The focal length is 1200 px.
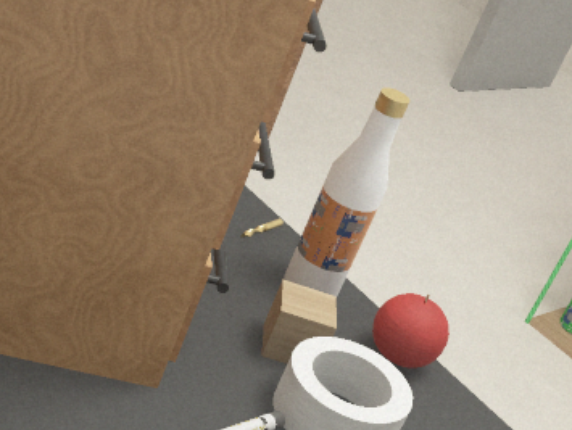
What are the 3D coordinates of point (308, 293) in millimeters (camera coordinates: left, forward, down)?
(-21, 1145, 75)

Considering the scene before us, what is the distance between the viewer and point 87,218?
3.073ft

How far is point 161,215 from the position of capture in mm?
942

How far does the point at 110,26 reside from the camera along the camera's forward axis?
2.810ft

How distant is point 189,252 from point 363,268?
5.500 feet

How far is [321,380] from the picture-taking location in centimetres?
110.9

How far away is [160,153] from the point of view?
2.998 feet

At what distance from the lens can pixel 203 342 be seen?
111.4cm

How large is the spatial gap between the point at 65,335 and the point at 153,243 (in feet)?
0.383

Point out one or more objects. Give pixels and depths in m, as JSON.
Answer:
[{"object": "block", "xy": [297, 319], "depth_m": 1.108}, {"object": "bottle", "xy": [348, 202], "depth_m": 1.188}]

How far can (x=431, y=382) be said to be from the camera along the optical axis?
1.193 m

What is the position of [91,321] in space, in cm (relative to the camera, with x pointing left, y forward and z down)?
(16.2, 98.8, 8.8)

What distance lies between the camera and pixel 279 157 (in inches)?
115.81
